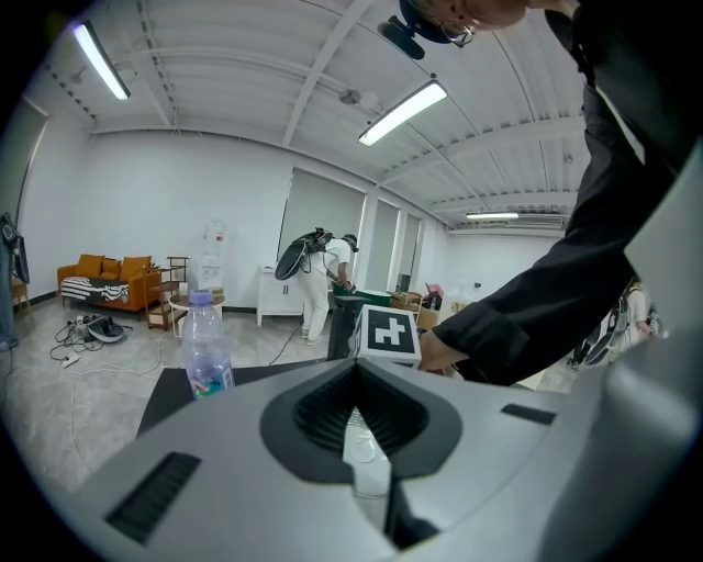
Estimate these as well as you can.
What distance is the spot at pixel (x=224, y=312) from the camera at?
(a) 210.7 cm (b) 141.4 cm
(a) 210.7 cm
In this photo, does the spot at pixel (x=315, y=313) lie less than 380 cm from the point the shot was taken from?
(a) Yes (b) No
(a) Yes
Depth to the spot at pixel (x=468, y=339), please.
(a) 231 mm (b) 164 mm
(b) 164 mm
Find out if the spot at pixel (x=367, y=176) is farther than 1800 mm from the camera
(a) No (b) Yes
(b) Yes
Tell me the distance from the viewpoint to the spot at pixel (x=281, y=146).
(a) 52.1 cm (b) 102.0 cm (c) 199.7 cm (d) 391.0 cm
(c) 199.7 cm
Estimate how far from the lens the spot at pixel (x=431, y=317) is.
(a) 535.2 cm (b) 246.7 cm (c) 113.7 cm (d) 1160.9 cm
(b) 246.7 cm
